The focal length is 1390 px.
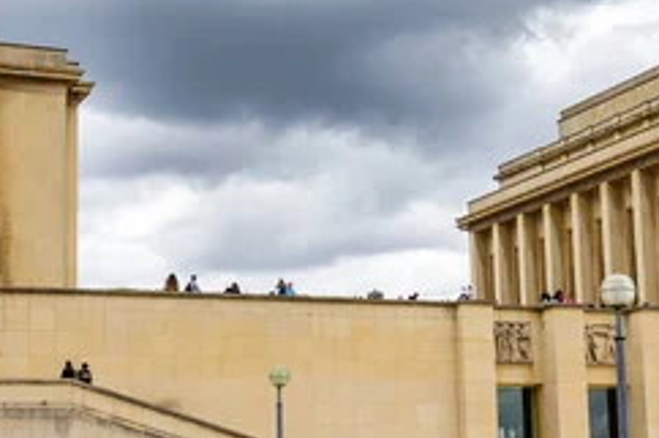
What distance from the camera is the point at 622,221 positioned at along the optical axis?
75615 mm

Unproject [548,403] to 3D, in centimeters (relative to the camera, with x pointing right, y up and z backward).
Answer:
(763, -645, -4795)

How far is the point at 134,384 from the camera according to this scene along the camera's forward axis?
41868mm

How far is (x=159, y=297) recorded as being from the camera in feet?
139

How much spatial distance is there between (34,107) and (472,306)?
25065 mm

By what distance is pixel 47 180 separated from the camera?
6186 centimetres

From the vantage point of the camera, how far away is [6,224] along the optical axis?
200 ft

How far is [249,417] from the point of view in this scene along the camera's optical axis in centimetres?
4300

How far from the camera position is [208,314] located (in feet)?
141

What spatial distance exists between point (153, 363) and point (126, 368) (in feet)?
2.74

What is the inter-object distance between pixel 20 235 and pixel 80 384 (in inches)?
1076

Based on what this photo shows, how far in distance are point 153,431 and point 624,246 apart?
45.6m

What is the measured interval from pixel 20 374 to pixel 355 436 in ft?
35.4

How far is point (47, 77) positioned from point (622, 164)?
30.5m

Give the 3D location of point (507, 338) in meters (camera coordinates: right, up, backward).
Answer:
(6.23, -4.19, -48.20)

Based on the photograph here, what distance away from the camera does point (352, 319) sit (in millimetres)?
44870

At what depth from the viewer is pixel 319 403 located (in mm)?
43944

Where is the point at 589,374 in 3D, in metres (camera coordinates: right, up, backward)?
(9.32, -5.57, -49.28)

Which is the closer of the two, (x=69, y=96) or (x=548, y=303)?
(x=548, y=303)
